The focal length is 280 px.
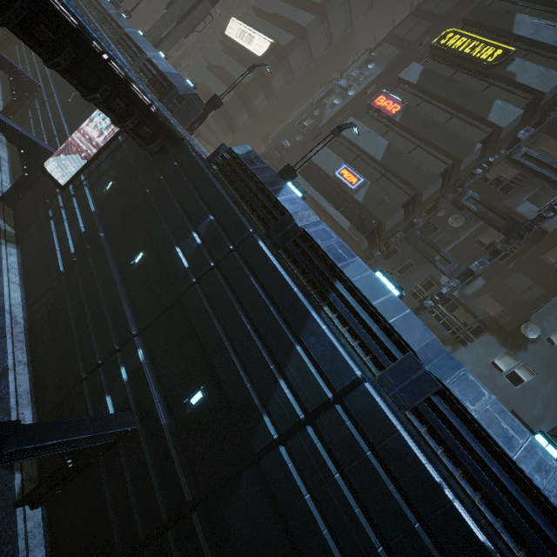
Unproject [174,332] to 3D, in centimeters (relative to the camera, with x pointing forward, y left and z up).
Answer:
(1016, 380, -195)

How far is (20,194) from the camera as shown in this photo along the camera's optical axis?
714 inches

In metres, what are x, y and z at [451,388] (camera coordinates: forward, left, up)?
(6.75, -4.18, -2.67)

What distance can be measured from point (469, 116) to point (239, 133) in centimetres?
2613

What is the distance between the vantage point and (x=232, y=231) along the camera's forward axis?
10.3m

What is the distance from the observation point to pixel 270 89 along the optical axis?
3444 centimetres

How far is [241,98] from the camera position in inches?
1314

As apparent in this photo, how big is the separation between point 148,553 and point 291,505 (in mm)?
4707

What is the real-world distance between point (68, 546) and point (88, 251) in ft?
36.8

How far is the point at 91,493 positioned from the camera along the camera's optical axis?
915cm

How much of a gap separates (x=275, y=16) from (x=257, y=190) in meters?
37.2

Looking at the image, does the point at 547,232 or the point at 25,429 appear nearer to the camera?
the point at 25,429

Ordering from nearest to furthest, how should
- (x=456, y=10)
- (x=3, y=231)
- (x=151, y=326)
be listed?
(x=151, y=326) < (x=3, y=231) < (x=456, y=10)

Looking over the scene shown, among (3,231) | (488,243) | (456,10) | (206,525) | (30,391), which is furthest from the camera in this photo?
(456,10)

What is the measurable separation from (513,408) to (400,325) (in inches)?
527

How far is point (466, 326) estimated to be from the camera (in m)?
17.2

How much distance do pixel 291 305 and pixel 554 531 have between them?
23.4 ft

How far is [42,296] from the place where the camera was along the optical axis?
1433 cm

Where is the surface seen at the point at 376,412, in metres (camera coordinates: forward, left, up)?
(6.72, -2.36, -3.22)

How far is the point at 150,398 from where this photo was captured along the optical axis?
9422 millimetres

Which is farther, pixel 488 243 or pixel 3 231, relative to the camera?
pixel 488 243

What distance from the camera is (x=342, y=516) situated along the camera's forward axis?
6.34 m
